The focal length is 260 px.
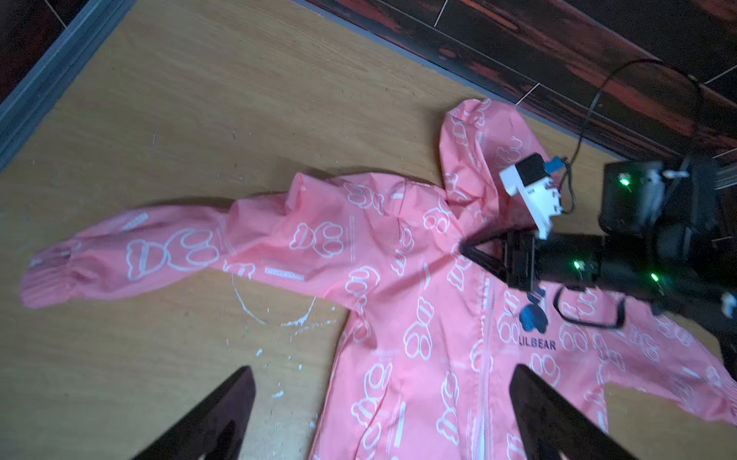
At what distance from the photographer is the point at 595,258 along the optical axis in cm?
26.2

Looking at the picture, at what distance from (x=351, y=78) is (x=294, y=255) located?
289 millimetres

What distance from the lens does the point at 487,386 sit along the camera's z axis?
342 millimetres

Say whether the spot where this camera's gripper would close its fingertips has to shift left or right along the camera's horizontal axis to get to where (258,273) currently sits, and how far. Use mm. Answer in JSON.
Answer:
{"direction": "left", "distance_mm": 123}

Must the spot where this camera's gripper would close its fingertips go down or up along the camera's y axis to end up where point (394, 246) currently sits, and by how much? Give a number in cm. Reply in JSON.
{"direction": "up", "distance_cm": 2.9}

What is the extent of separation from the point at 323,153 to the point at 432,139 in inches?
7.30

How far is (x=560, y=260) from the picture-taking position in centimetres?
27.8

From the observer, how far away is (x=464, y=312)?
0.352 meters

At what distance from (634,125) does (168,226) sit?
79.5 centimetres

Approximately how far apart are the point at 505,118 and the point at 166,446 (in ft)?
1.634

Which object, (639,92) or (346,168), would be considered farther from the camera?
(639,92)

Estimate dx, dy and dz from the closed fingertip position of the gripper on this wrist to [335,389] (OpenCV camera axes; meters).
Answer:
(-0.038, 0.107, 0.175)

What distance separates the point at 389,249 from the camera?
34.5 cm

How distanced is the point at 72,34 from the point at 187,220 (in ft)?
0.877

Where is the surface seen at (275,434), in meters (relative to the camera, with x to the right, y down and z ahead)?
(-0.098, 0.197, 0.263)

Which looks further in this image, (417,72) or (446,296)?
(417,72)

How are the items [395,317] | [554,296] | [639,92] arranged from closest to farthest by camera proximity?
[395,317], [554,296], [639,92]

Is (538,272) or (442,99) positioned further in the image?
(442,99)

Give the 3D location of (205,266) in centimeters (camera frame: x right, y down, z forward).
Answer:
(-17.3, 3.7, 26.8)

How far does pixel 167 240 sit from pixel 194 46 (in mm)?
260

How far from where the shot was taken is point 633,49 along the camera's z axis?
0.393 metres

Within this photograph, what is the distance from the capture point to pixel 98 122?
0.953 ft

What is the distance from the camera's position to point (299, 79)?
0.384 metres

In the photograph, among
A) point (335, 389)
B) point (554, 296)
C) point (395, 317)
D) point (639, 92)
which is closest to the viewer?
point (335, 389)

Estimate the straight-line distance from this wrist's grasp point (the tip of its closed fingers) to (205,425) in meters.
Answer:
0.052

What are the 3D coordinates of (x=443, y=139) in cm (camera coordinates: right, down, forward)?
(11.3, -13.2, 40.7)

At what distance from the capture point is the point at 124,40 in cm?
32.2
